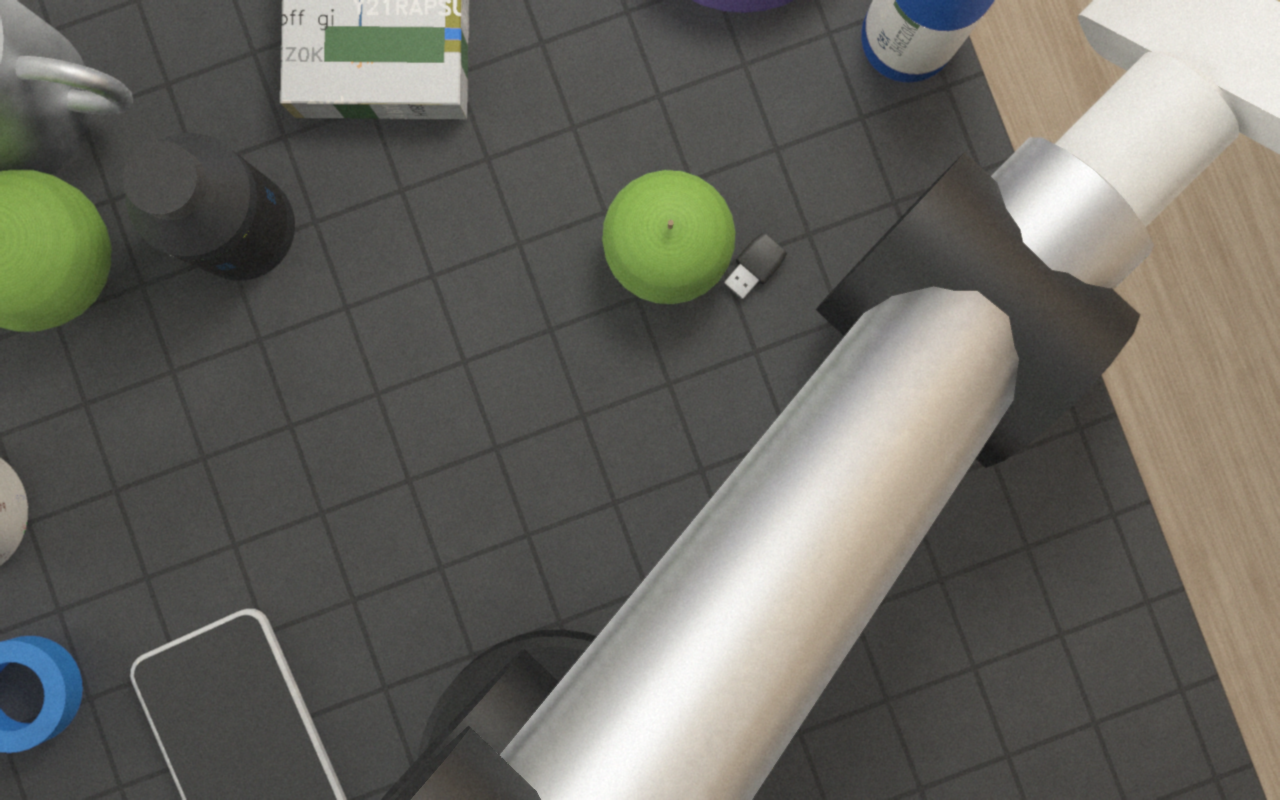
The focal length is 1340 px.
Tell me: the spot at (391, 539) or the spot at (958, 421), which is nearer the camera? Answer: spot at (958, 421)
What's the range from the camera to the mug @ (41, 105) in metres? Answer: 0.606
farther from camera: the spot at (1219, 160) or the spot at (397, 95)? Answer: spot at (1219, 160)
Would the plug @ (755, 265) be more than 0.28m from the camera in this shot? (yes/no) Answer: Yes
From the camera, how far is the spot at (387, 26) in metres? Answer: 0.629
